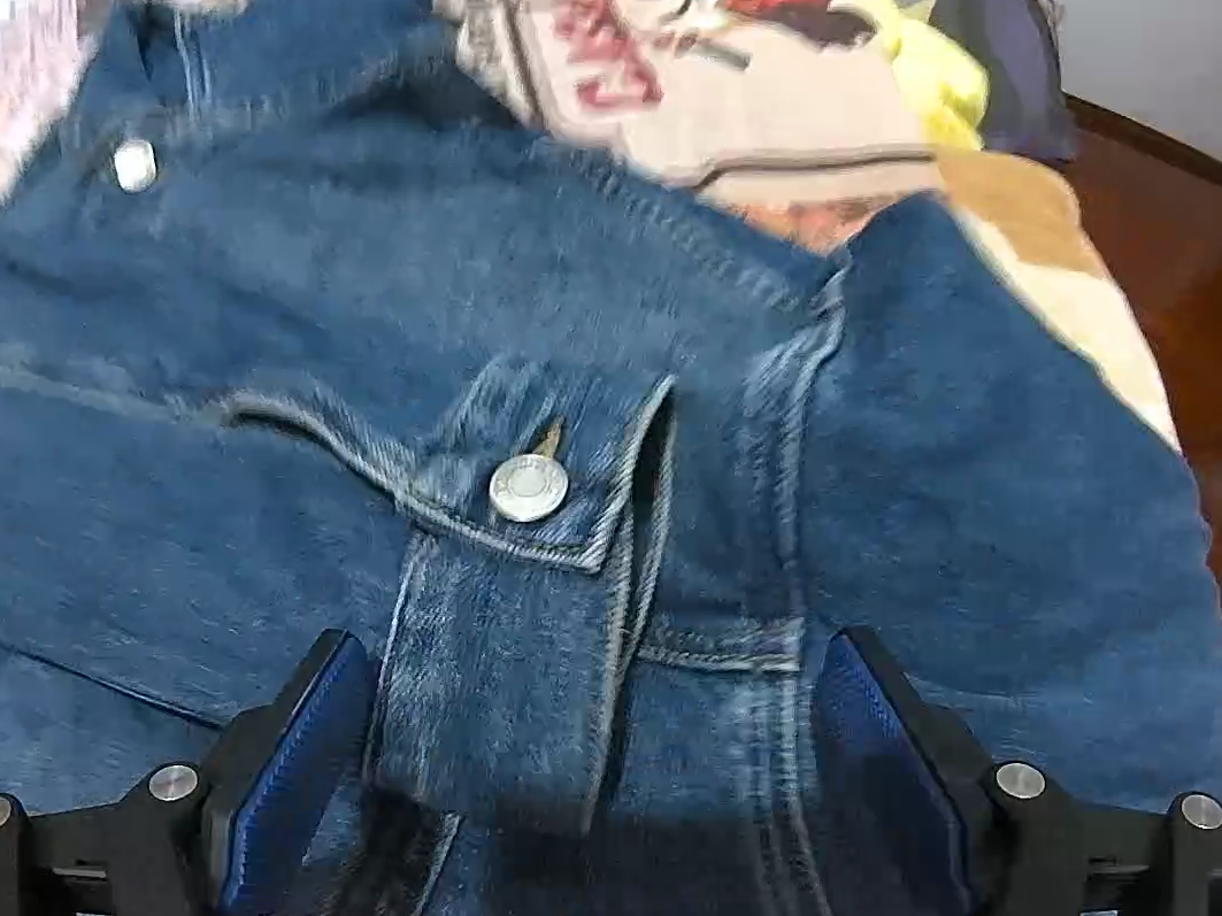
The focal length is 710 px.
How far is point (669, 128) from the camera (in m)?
0.262
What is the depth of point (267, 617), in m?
0.142
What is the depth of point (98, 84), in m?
0.228
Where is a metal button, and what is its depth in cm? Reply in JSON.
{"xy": [528, 486], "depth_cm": 14.8}
